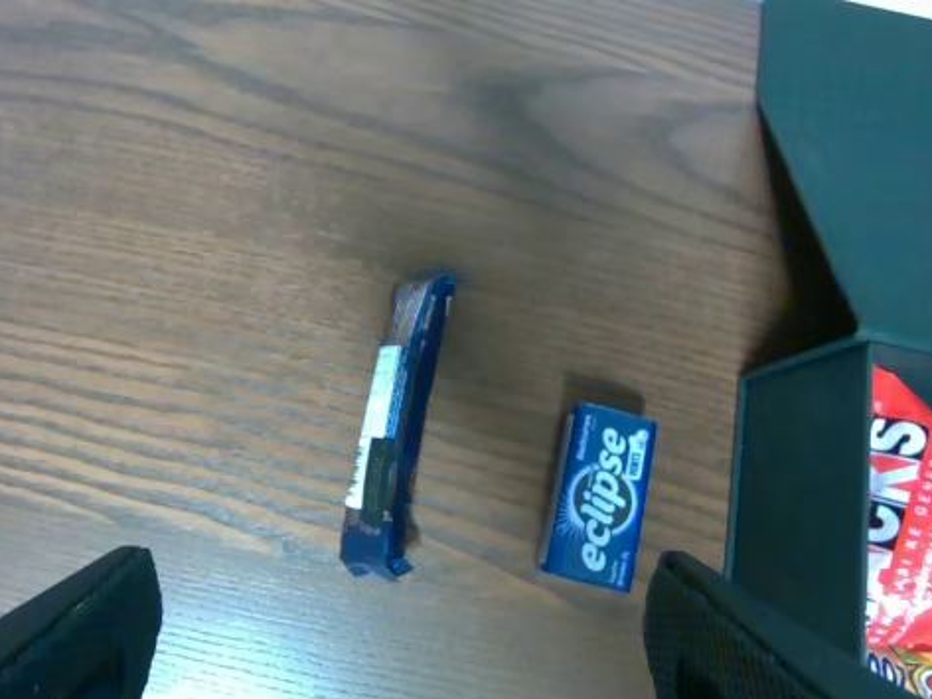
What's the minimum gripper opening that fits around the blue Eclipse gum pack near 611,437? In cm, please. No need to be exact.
I'd say 4 cm.
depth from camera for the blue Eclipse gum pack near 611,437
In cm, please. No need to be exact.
It's roughly 29 cm from the lens.
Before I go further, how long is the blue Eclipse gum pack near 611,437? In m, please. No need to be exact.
My estimate is 0.08 m.
